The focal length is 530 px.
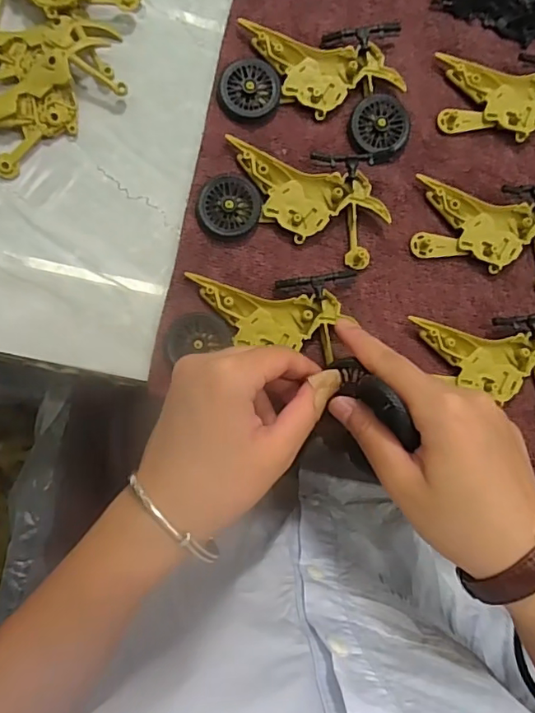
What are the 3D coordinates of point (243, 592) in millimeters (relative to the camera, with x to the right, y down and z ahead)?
(-13, 126, 285)

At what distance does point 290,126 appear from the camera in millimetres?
329

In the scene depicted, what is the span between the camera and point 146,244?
326 mm

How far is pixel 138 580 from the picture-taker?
237 millimetres

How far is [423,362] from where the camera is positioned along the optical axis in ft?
1.077

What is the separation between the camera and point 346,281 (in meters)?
0.325

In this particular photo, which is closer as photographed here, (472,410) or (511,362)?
(472,410)

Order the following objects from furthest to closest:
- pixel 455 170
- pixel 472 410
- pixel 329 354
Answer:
pixel 455 170 > pixel 329 354 > pixel 472 410

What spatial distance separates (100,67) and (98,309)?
0.146 m

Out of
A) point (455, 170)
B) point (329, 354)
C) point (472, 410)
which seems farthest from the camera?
point (455, 170)

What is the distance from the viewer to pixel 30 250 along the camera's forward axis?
1.031ft

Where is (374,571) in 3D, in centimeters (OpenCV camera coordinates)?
(7.2, 14.4, 35.7)

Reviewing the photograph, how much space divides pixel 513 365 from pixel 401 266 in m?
0.092

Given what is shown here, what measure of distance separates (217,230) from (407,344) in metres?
0.135

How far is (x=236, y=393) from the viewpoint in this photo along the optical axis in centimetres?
24.3

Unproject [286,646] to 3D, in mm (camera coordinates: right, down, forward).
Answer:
(9, 135, 247)

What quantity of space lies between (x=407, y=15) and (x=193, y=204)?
0.186 metres

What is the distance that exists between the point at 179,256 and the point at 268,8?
169mm

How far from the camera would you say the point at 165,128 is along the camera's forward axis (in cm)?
32.8

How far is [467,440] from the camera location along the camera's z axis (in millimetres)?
238

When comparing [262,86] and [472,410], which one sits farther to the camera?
[262,86]

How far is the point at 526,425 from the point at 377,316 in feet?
0.377

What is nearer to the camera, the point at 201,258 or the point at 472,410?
the point at 472,410
